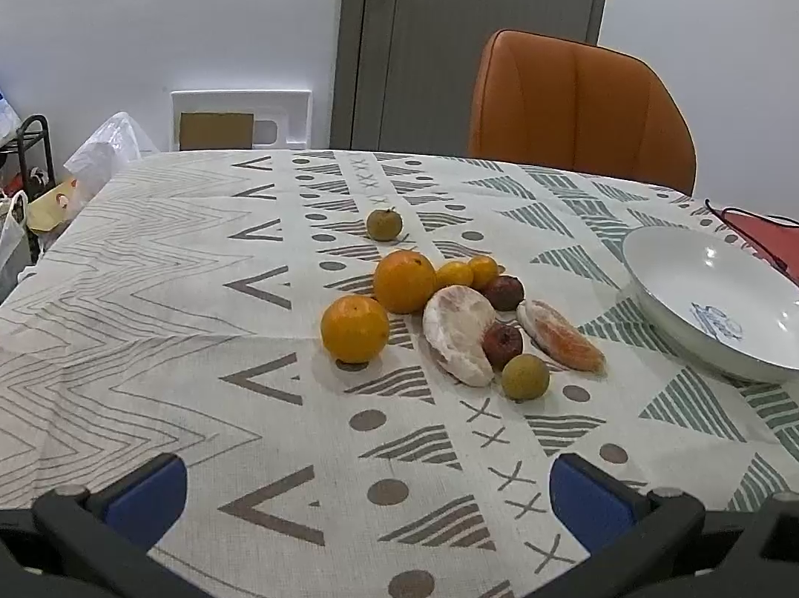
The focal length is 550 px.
The white plate at (725, 305) lands on which side, left or right, if the image is flipped top-to-bottom? Right.
Is it false or true that the small orange fruit at (354, 325) lies on the side of the small brownish fruit at (502, 339) opposite the right? True.
Would moving the small brownish fruit at (502, 339) rightward in the camera view bring it horizontally closer to the small orange fruit at (354, 325)? No.
Turned upside down by a half turn, would the image show the white plate at (725, 305) in its right half? No.
